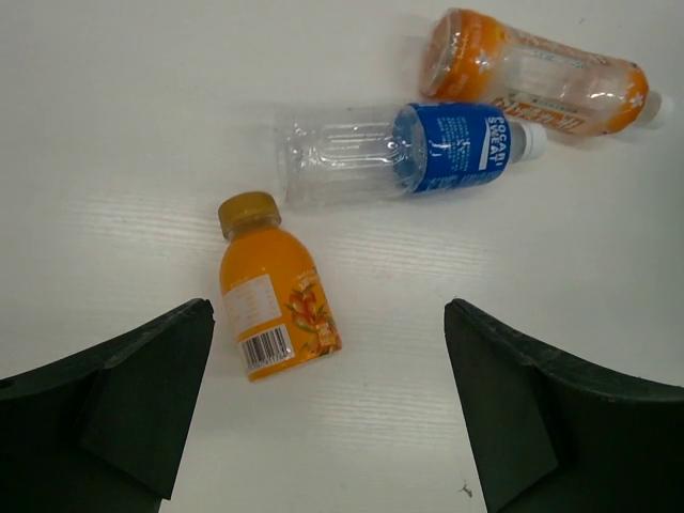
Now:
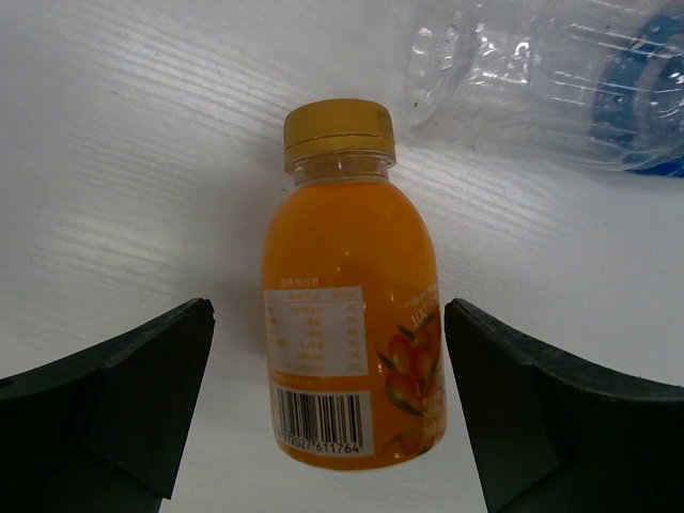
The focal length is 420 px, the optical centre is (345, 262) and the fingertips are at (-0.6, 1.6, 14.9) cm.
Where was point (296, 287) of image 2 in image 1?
[237, 284]
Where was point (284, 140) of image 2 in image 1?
[220, 221]
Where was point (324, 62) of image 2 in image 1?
[234, 179]
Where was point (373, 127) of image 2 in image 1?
[264, 202]
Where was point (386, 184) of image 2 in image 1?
[277, 228]
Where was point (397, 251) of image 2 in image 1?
[284, 255]
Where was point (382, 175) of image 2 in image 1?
[274, 225]
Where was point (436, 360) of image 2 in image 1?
[321, 307]
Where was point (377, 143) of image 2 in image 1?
[268, 210]
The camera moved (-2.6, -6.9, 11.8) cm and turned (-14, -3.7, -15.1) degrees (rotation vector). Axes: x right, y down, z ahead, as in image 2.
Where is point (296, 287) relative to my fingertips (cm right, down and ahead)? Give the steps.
In image 1: (237, 284)
Lens distortion: small
Without the rotation = (237, 284) rotated by (14, 3.7, 15.1) degrees = (275, 156)
Parallax in y = 156 - 287 = -131 px
Pixels from centre = 156 - 262 = -106 px
Depth = (focal length * move down - pixels from centre * move ahead) / parallax = (420 * (-6.9) - (-106) * 11.8) / (-131) = (-2898 - (-1250.8)) / (-131) = -1647.2 / (-131) = 12.6 cm
Right of the camera = (x - centre x) * depth / focal length = (296 - 345) * 12.6 / 420 = -1.5 cm
Down from the camera = (y - centre y) * depth / focal length = (287 - 262) * 12.6 / 420 = 0.8 cm
Offset = (right, down, depth) - fingertips = (-1.5, 0.8, 12.6) - (-0.6, 1.6, 14.9) = (-0.9, -0.8, -2.3) cm
Between the fingers? no
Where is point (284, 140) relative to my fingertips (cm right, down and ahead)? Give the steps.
In image 1: (220, 221)
Lens distortion: small
Without the rotation = (220, 221) rotated by (14, 3.7, 15.1) degrees = (271, 85)
Parallax in y = 85 - 140 = -55 px
Pixels from centre = 85 - 262 = -177 px
Depth = (focal length * move down - pixels from centre * move ahead) / parallax = (420 * (-6.9) - (-177) * 11.8) / (-55) = (-2898 - (-2088.6)) / (-55) = -809.4 / (-55) = 14.7 cm
Right of the camera = (x - centre x) * depth / focal length = (284 - 345) * 14.7 / 420 = -2.1 cm
Down from the camera = (y - centre y) * depth / focal length = (140 - 262) * 14.7 / 420 = -4.3 cm
Offset = (right, down, depth) - fingertips = (-2.1, -4.3, 14.7) - (-0.6, 1.6, 14.9) = (-1.5, -5.9, -0.2) cm
Between the fingers? no
